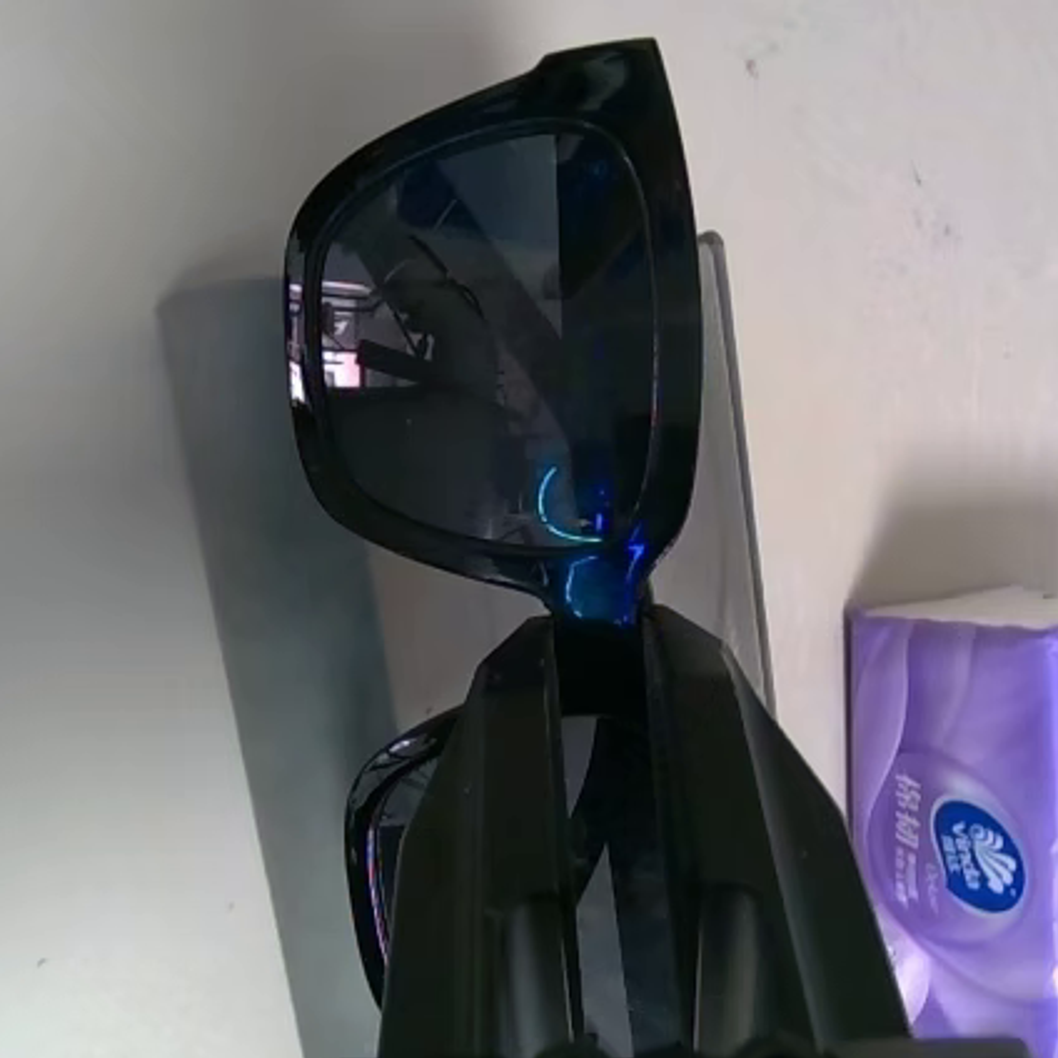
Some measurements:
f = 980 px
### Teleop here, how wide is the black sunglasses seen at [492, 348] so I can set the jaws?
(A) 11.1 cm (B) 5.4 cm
B

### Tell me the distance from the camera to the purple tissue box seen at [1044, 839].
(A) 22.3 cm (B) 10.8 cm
A

